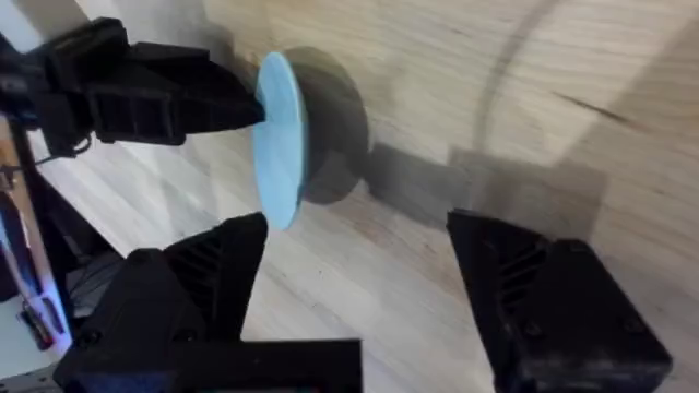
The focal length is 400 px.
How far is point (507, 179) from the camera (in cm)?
20.6
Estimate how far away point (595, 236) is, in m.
0.189
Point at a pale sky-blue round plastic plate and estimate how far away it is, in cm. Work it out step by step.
Pixel: (280, 134)
Edges: (280, 54), (280, 228)
Size in the image = 228 − 54 = 174 px
Real size ≈ 10.7 cm
Distance from the camera = focal length × real size / size in the image = 400 × 10.7 / 174 = 24.6 cm
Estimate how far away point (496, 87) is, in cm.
19.4
